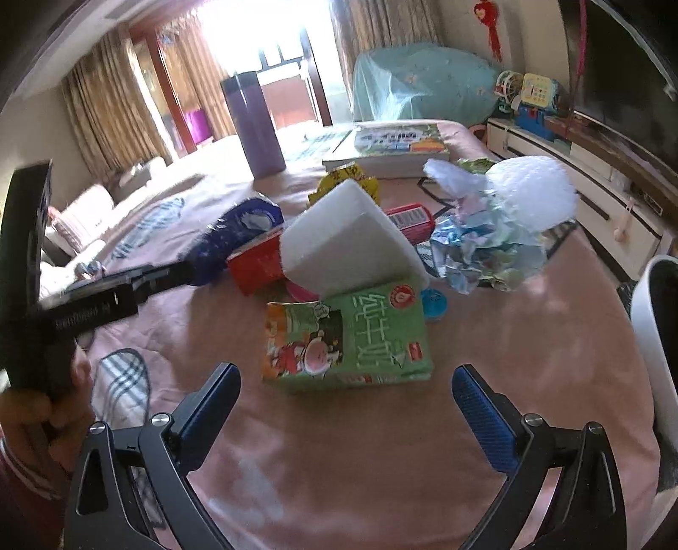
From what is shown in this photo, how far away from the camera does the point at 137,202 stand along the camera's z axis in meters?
1.240

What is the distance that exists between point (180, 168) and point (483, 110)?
204.0 centimetres

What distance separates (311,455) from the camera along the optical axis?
11.4 centimetres

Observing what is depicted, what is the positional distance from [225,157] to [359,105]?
3.804ft

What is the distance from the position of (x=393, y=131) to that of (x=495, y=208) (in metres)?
0.318

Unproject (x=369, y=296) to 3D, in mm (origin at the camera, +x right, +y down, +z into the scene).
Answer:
(13, 3, 132)

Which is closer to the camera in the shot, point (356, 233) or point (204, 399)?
point (204, 399)

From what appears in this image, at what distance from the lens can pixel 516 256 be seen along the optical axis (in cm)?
13.1

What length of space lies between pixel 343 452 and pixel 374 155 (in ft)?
0.986

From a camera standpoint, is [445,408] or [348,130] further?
[348,130]

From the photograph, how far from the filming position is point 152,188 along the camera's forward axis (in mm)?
1300

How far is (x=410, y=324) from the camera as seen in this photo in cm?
11.9

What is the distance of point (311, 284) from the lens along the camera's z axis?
125 mm

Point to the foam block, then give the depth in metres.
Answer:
[351, 241], 0.109 metres

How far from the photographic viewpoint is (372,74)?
4.556 ft

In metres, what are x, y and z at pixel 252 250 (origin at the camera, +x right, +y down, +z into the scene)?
(-0.066, -0.029, 0.178)

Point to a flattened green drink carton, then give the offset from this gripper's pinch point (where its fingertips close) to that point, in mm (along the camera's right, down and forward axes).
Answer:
[351, 338], offset (2, -13, -4)

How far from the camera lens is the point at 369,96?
5.037 feet

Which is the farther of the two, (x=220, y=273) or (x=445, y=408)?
(x=220, y=273)
